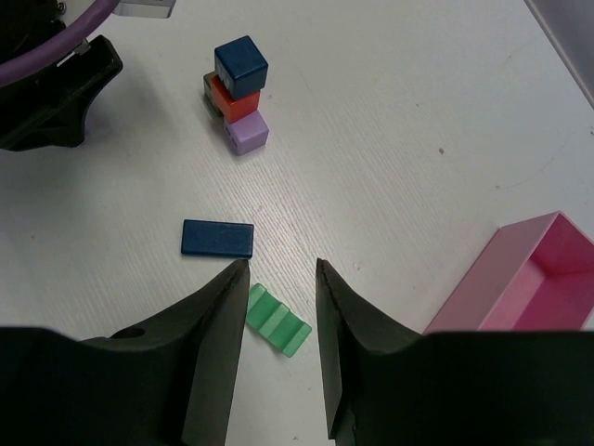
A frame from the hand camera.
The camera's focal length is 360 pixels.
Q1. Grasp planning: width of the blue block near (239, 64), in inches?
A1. 1.4 inches

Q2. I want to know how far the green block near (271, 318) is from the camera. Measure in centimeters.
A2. 29.2 centimeters

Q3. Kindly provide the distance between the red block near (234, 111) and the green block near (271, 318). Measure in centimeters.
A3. 17.1 centimeters

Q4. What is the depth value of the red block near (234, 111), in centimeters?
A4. 29.8 centimeters

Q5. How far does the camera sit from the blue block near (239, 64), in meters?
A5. 0.261 meters

